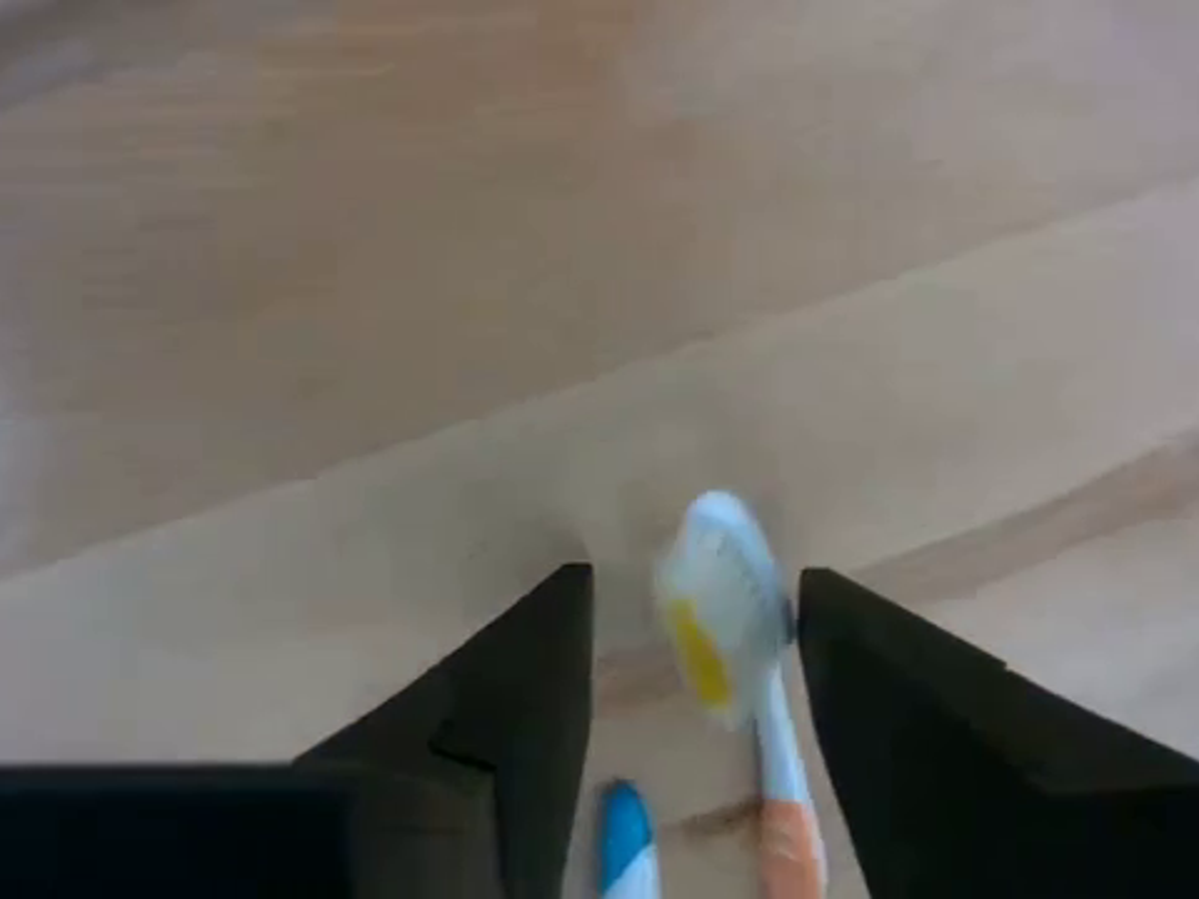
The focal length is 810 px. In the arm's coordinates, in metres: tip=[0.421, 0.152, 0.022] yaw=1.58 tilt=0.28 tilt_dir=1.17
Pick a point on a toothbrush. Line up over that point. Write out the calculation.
Toothbrush: at (720, 578)
Where the gripper would land: (699, 597)
Error right in the image ≈ 0.003 m
Error up in the image ≈ 0.002 m
Image right, in the arm's axes = (cos(yaw), sin(yaw)) = (cos(1.58), sin(1.58)) = (-0.009, 1.000)
Image up, in the arm's axes = (-sin(yaw), cos(yaw)) = (-1.000, -0.009)
Move = error right × image right + error up × image up = 0.003 × (-0.009, 1.000) + 0.002 × (-1.000, -0.009) = (-0.002, 0.003) m
Target = tip + move = (0.421, 0.152) + (-0.002, 0.003) = (0.419, 0.155) m
Distance to move = √((-0.002)² + 0.003²) = 0.004 m
Lined up before the move (within 0.02 m)? 0.004 < 0.02, so yes
